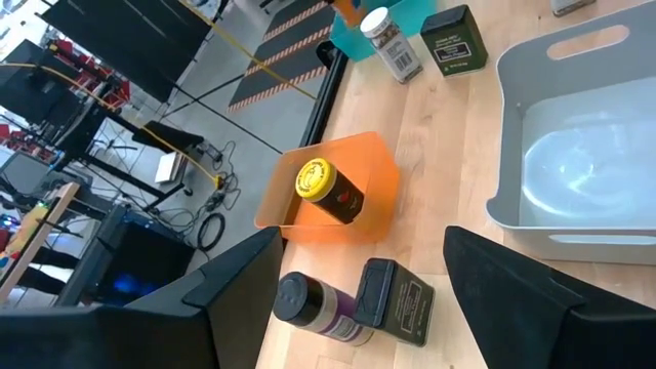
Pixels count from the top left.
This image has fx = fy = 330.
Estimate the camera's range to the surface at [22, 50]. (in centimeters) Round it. Somewhere near 223 centimeters.
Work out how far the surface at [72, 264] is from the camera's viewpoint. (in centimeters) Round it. The camera is 219 centimeters from the surface at [72, 264].
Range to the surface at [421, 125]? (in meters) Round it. Estimated at 0.45 meters.
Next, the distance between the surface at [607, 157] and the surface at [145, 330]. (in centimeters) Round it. That's roughly 37 centimeters.
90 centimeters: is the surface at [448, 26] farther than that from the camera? No
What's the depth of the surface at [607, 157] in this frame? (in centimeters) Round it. Roughly 29 centimeters.
